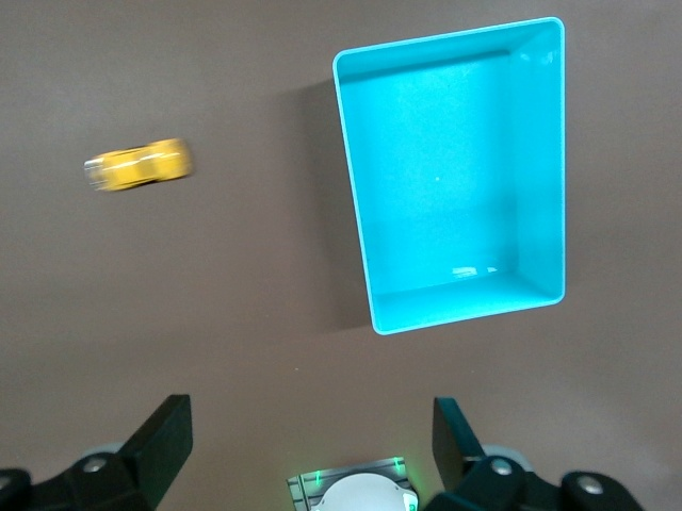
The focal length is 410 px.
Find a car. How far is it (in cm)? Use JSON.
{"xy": [140, 166], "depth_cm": 51.7}
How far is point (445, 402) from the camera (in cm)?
13.8
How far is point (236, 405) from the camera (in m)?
0.62
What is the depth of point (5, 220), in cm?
53.2
